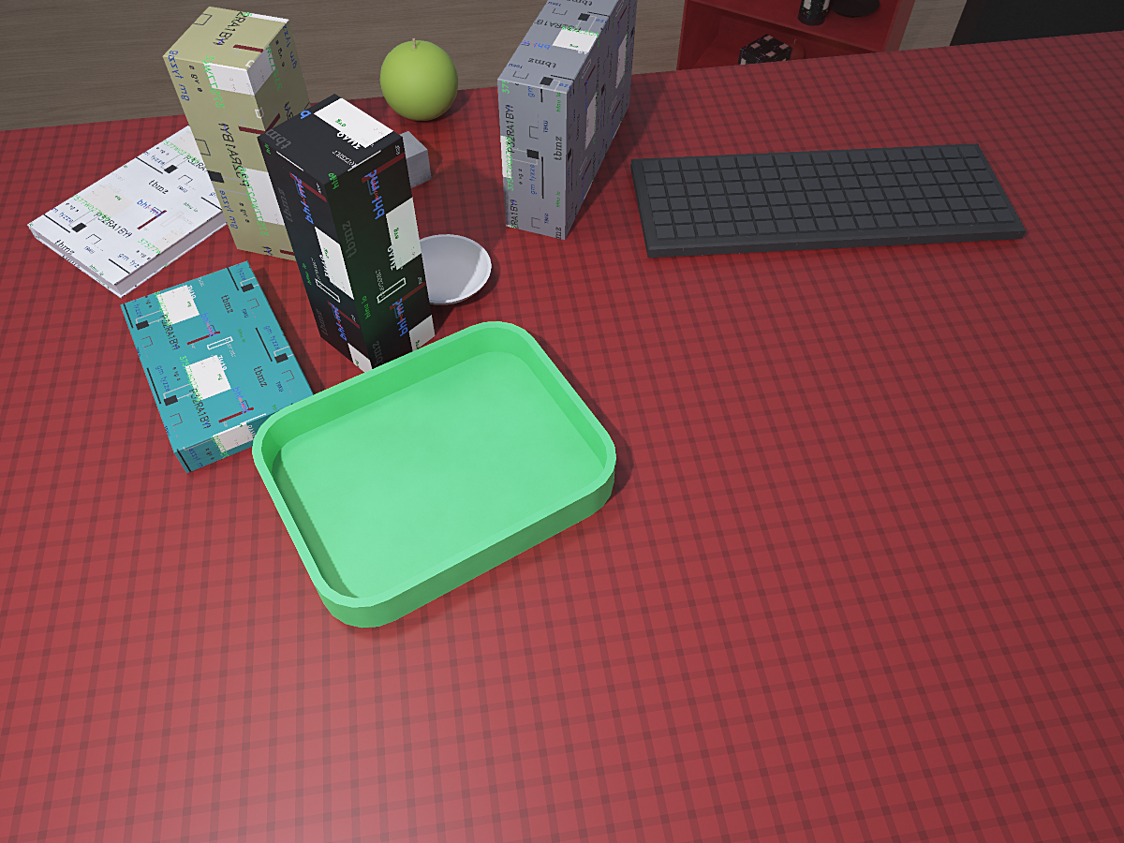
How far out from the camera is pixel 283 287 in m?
0.810

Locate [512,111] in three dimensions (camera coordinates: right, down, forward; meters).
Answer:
(-0.041, -0.259, 0.751)

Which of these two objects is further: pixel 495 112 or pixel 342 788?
pixel 495 112

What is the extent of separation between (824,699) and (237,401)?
0.482 m

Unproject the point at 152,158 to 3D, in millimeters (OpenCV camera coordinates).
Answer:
(-405, -260, 887)

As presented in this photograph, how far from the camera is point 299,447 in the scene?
0.704 metres

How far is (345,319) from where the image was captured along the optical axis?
70.7 cm

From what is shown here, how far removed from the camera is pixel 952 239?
2.769ft

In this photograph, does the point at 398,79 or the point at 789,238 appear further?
the point at 398,79

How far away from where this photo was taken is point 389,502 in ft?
2.217

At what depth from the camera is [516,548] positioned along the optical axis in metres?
0.645

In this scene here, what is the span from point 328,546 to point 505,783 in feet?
0.697

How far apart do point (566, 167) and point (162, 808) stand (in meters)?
0.570

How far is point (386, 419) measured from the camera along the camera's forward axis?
0.721 m

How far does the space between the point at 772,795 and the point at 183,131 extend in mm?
819

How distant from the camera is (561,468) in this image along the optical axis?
0.694m

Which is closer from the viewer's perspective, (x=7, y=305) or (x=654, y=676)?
(x=654, y=676)
